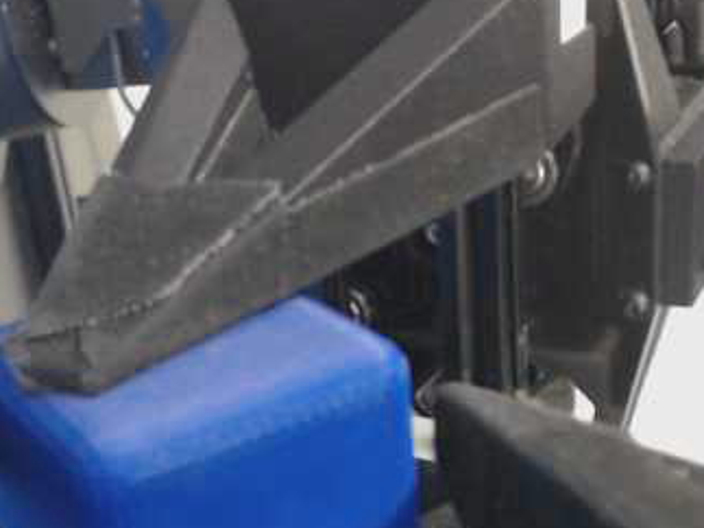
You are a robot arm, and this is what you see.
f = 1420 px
Prompt: Which is closer: point (382, 387), point (445, 118)?
a. point (445, 118)
b. point (382, 387)
Response: b. point (382, 387)

Prompt: depth of point (131, 376)
a. 32.7 centimeters
b. 14.4 centimeters
c. 21.7 centimeters
Response: b. 14.4 centimeters

Prompt: Could you estimate how far point (25, 476) is from the camera?
a. 8.5 centimeters
b. 14.4 centimeters
Response: b. 14.4 centimeters

Prompt: Assess if point (293, 404) is at a larger distance from the camera than point (463, 267).
a. Yes
b. No
Response: b. No

Prompt: Please report the distance between the lens and point (164, 382).
a. 14.2 centimeters
b. 8.9 centimeters
Response: a. 14.2 centimeters

Prompt: Point (131, 376) is how far from point (463, 267)?
a. 8.9 centimeters
b. 16.5 centimeters
Response: a. 8.9 centimeters

Prompt: What's the straight distance from point (445, 118) over to point (382, 387)?
a. 2.2 centimeters
b. 4.2 centimeters
c. 8.1 centimeters
d. 1.2 centimeters
Response: b. 4.2 centimeters

